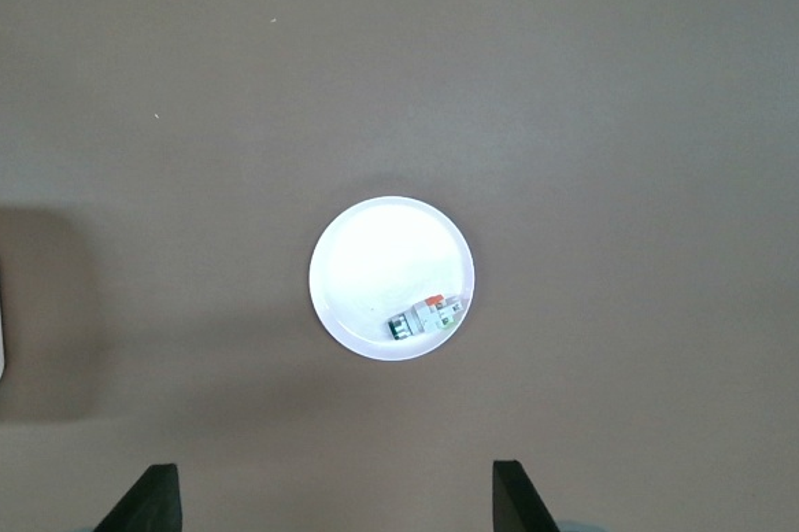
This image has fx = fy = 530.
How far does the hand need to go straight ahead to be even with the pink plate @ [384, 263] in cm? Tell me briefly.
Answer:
Looks like 44.2 cm.
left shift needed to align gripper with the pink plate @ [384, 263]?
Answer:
No
